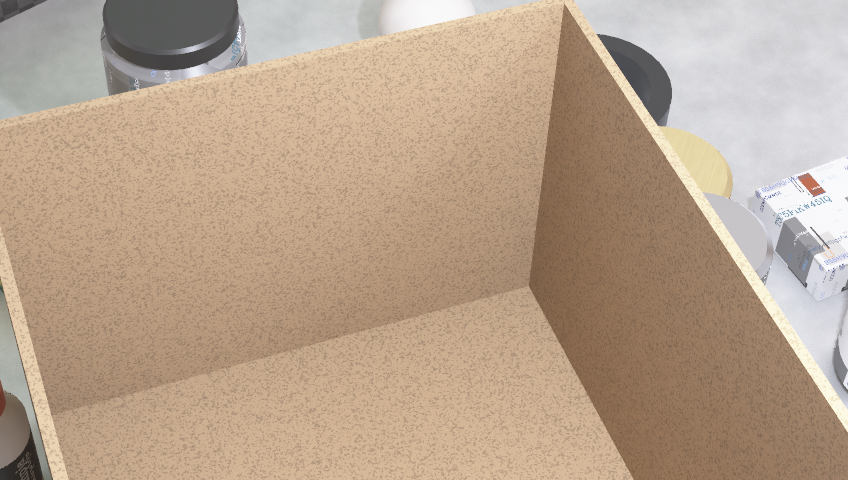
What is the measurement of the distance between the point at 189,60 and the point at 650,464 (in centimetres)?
33.2

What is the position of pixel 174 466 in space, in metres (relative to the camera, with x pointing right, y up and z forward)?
(-0.134, -0.122, 0.859)

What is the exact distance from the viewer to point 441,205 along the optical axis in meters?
0.869

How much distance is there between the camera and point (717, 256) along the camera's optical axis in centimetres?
69.5

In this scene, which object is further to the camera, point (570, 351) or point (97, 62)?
point (97, 62)

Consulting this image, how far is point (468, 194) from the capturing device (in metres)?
0.871

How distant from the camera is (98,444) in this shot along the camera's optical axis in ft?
2.844

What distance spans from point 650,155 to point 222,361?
0.959 ft

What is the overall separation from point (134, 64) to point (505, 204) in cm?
22.0

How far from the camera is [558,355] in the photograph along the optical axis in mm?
918

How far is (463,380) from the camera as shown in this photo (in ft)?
2.965

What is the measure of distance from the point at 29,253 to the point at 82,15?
0.366 meters

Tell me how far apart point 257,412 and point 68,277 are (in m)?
0.141

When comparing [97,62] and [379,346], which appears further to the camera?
[97,62]

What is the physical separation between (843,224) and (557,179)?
8.11 inches

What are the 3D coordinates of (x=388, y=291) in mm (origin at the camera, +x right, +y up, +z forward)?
(-20, -29, 907)

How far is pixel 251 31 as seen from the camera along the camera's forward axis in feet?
3.618

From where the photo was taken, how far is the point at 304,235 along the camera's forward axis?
847mm

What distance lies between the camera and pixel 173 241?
814 millimetres

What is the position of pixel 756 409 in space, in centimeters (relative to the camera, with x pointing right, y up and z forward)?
(14.5, -7.4, 69.6)
